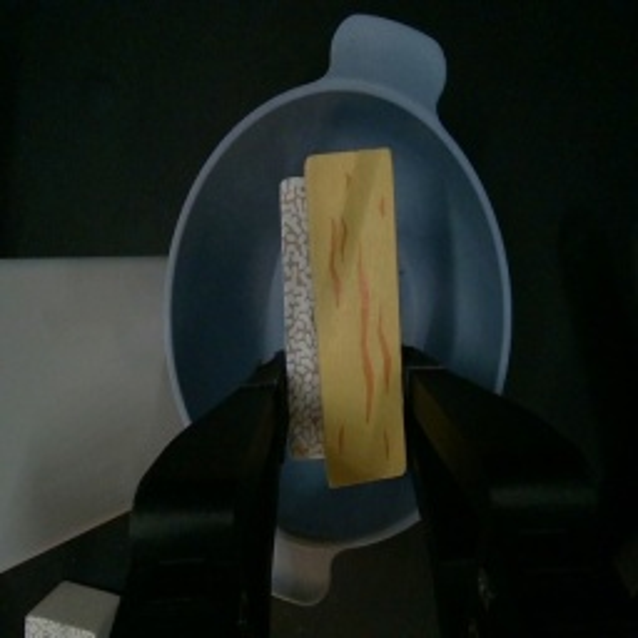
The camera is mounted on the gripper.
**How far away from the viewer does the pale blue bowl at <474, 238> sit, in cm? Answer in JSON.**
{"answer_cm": 13.9}

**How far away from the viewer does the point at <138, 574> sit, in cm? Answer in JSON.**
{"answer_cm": 7.0}

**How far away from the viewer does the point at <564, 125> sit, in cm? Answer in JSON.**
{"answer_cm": 17.0}

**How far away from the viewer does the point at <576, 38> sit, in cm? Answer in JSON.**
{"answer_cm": 16.9}

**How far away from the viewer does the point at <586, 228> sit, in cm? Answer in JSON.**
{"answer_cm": 17.0}

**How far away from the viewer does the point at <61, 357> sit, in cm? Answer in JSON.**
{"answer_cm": 12.9}

